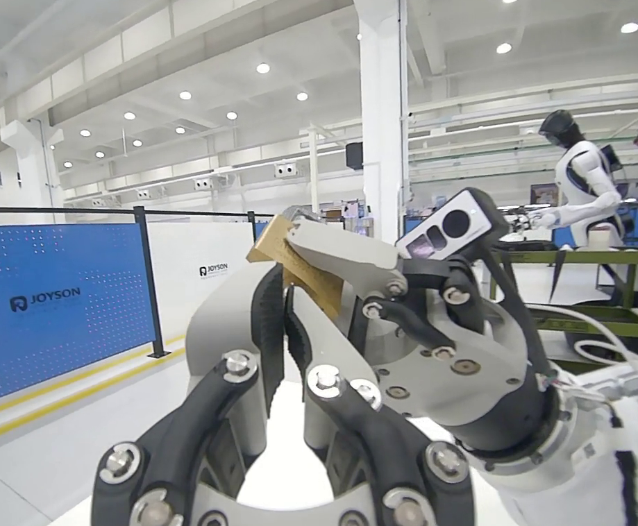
Q: Is the surface at (319, 27) or is the surface at (549, 470) the farther one from the camera? Use a full sentence.
A: In this photo, of the surface at (319, 27) and the surface at (549, 470), the more distant one is the surface at (319, 27).
Q: Is the surface at (577, 76) more distant from the camera than 10 meters? (yes/no)
A: no
Q: The surface at (156, 156) — depth? Use a full sentence.
A: Measured from the camera, the surface at (156, 156) is 8.06 meters away.
Q: Determine whether the surface at (400, 134) is positioned at a distance of less than 4 meters from the camera. (yes/no)
A: no
Q: I want the one farther from the camera, the surface at (28, 495) or the surface at (619, 33). Use a full sentence.
A: Of the surface at (28, 495) and the surface at (619, 33), the one with the larger depth is the surface at (619, 33).
Q: Tell me how far it is between the surface at (156, 156) and the surface at (400, 134). Use a full sentence.
A: A string stretched from the surface at (156, 156) to the surface at (400, 134) would measure 5.73 meters.
